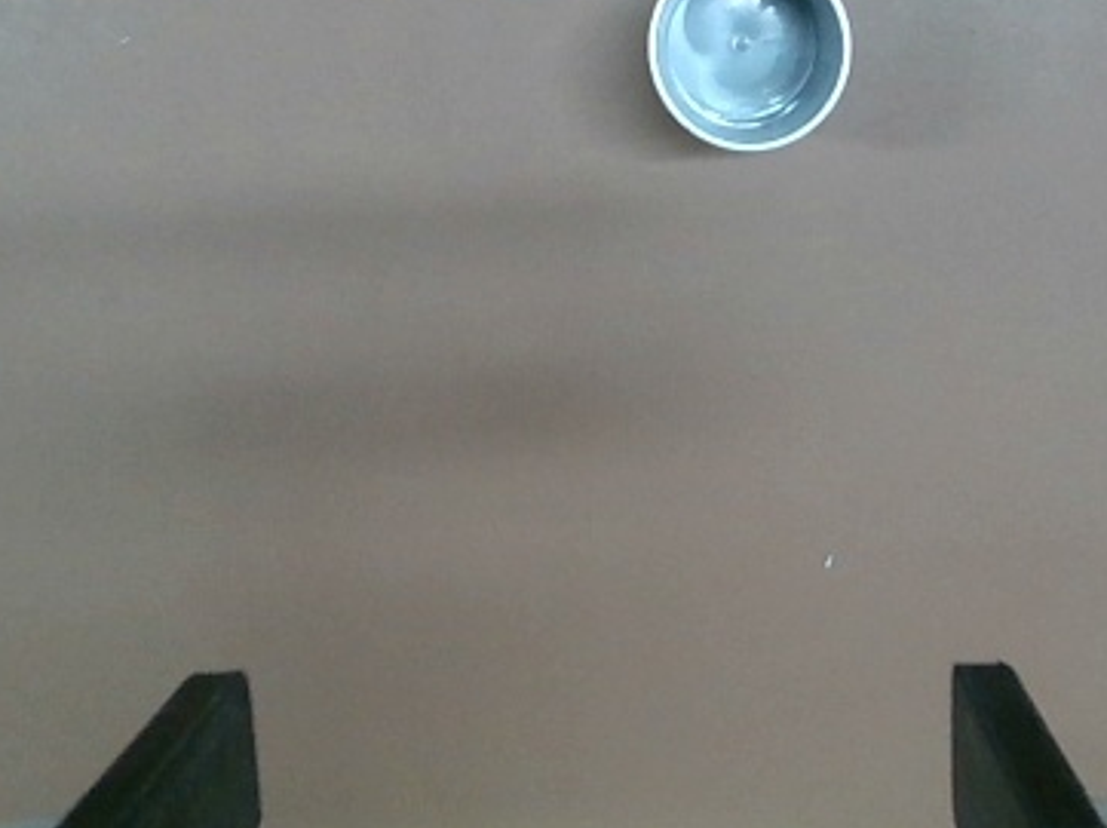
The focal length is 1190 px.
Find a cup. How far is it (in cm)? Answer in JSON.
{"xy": [749, 26], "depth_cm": 55.5}
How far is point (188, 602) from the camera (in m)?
0.629
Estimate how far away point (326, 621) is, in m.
0.629
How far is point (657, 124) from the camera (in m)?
0.577
